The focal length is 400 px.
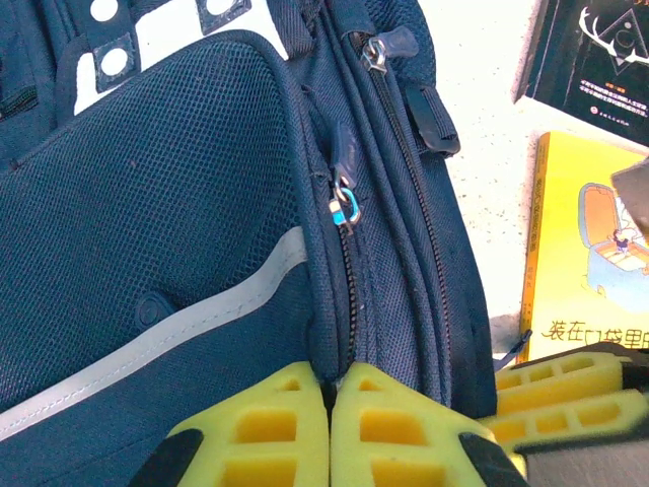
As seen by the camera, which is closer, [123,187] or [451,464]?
[451,464]

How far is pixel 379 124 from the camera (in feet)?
0.42

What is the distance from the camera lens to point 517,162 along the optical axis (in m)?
0.31

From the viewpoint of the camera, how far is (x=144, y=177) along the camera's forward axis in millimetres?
135

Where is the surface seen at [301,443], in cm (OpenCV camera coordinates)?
(-0.3, 3.1, 6.0)

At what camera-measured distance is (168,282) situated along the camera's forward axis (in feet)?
0.45

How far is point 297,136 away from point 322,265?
3.8cm

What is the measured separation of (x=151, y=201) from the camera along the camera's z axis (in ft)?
0.44

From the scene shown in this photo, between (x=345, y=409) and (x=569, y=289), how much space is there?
0.28 metres

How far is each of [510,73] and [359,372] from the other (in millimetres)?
332

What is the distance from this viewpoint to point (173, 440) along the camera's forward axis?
0.199 feet

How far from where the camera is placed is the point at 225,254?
0.425ft

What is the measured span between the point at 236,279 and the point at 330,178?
0.149 feet

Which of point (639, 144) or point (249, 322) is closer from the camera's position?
point (249, 322)

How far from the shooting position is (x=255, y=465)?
0.191 ft

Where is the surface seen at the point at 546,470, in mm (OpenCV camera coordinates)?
(54, 55, 95)

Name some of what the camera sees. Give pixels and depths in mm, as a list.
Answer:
- zipper (350, 295): 95 mm

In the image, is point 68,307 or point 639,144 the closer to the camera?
point 68,307
